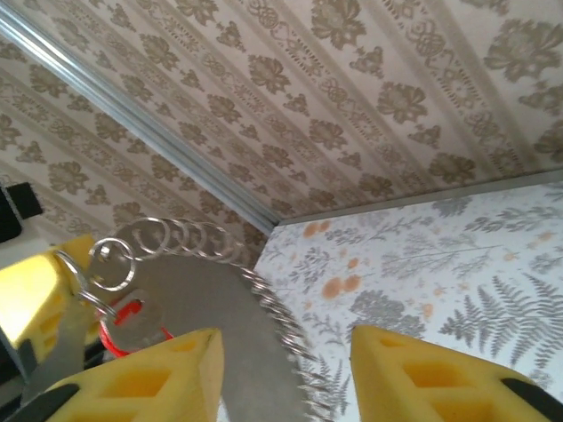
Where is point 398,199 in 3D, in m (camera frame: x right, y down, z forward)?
(0.206, -0.020, 0.613)

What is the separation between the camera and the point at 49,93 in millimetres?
671

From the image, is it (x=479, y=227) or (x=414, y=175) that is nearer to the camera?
(x=479, y=227)

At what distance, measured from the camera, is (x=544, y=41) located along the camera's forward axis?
327 millimetres

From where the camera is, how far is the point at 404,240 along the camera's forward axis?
0.526 m

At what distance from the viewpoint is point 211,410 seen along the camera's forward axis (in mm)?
81

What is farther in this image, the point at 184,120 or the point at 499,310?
the point at 184,120

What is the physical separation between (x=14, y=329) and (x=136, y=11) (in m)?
0.518

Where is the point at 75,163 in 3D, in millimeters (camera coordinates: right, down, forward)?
(-409, -93, 683)

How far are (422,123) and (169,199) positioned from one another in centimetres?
55.2

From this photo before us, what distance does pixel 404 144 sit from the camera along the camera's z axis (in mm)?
514

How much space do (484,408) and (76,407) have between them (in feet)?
0.225

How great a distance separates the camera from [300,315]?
1.967 feet

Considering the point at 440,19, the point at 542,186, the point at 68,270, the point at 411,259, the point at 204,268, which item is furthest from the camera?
the point at 411,259

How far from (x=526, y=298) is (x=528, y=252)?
0.056 m

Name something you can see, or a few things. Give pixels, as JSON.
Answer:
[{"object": "keys", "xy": [129, 319]}]

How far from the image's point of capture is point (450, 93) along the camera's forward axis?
414 mm

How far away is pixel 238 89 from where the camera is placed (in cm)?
56.6
